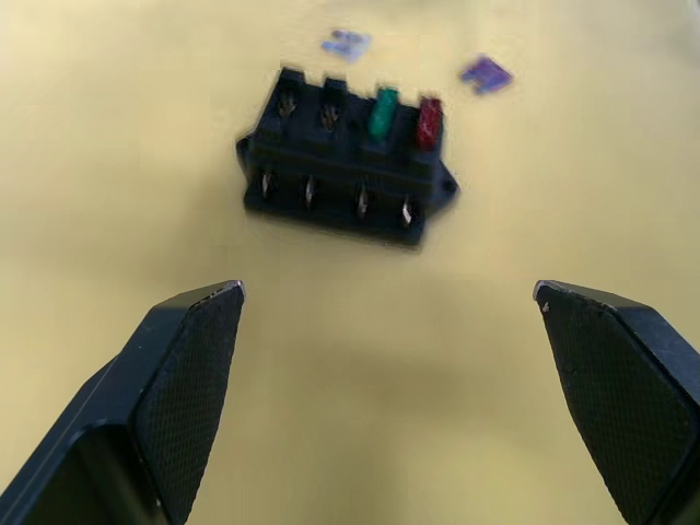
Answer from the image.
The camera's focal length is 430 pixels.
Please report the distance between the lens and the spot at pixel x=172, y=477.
65 millimeters
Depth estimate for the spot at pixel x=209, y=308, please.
82 millimeters
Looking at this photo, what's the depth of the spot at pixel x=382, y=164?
134 millimeters
